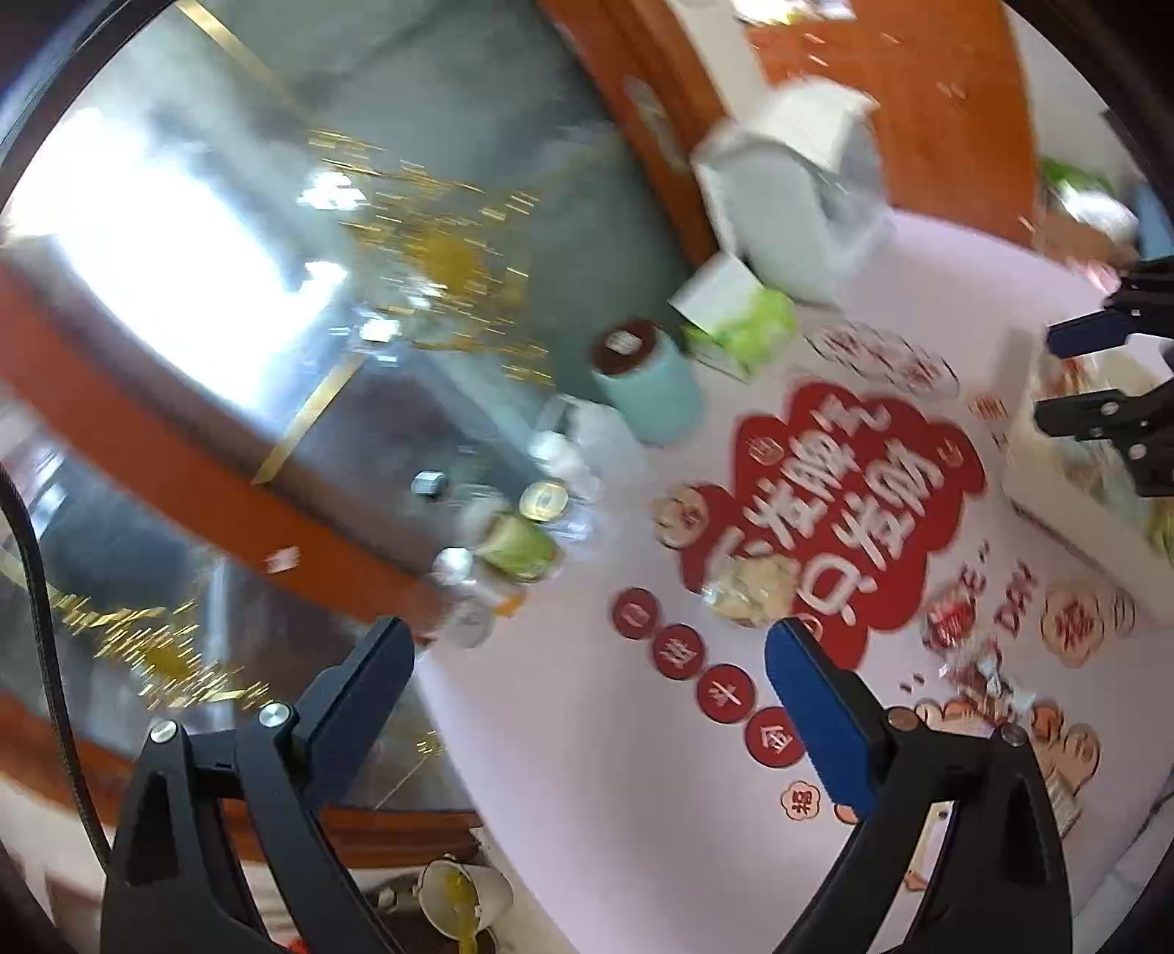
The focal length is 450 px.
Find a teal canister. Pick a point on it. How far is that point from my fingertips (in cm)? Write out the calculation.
Where the fingertips would meet: at (583, 615), depth ~ 13.1 cm
Teal canister: at (642, 372), depth ~ 45.8 cm
Ahead = object depth - fingertip depth = 45.8 - 13.1 = 32.7 cm
Right of the fingertips ~ 6.1 cm
Down from the fingertips ~ -16.6 cm
Straight-line distance = sqrt(ahead**2 + right**2 + down**2) = sqrt(32.7**2 + 6.1**2 + (-16.6)**2) = 37.2 cm
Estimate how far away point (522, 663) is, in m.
0.51
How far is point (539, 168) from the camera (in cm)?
38.8
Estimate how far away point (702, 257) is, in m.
0.57
